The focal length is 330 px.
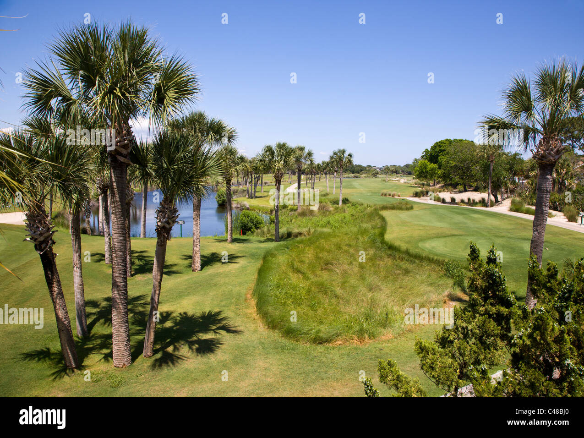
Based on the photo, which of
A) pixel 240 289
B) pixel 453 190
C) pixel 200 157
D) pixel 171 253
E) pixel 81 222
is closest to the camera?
pixel 200 157

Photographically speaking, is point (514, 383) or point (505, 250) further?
point (505, 250)

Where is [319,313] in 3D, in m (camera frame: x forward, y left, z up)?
(13.41, -1.11, -3.80)

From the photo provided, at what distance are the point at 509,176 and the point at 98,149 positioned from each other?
61134 mm

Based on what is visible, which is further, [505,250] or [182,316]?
[505,250]

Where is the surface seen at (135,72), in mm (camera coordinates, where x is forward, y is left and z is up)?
(9114, 4245, 3991)

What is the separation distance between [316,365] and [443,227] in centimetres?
2262

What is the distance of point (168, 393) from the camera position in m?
8.69

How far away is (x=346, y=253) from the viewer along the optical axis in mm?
21337

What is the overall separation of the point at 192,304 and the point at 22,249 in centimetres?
1251

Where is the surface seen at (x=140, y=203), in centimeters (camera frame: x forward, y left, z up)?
(7441, 3364, 339)

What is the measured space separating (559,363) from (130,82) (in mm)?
10935

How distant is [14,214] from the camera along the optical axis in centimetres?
4018

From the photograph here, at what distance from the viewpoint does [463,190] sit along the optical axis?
70455 millimetres

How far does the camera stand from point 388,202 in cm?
5568

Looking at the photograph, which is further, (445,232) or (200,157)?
(445,232)

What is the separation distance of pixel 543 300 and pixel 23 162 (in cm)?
1182

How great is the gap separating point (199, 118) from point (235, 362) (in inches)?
653

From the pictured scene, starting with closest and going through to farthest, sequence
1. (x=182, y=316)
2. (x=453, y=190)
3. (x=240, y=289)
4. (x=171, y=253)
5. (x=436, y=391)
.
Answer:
(x=436, y=391) < (x=182, y=316) < (x=240, y=289) < (x=171, y=253) < (x=453, y=190)

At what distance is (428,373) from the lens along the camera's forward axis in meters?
5.43

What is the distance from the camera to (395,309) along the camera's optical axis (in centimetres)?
1343

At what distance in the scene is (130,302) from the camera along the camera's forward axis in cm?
1533

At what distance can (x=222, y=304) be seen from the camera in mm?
15544
